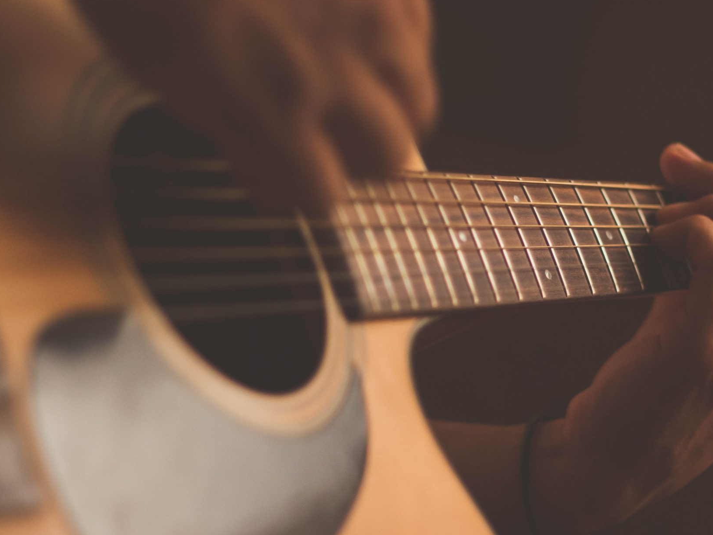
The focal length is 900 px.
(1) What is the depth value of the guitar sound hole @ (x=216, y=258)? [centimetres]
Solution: 27.4 cm
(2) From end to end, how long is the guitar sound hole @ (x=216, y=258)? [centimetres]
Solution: 9.8 cm
